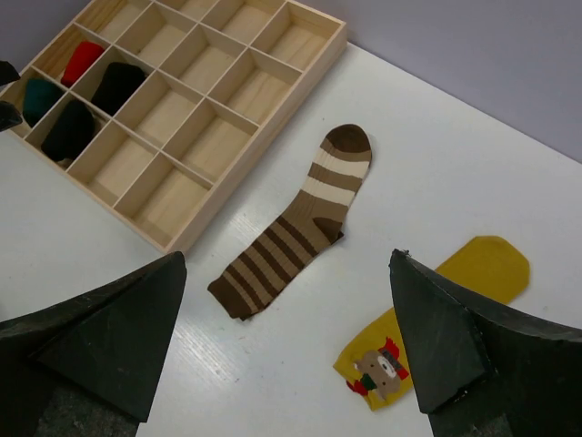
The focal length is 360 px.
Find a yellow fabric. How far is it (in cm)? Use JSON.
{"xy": [489, 268], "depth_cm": 45.4}
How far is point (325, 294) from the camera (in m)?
0.479
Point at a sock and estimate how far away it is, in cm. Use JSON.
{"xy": [307, 227], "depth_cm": 50.1}
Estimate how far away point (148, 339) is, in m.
0.115
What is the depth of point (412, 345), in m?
0.121
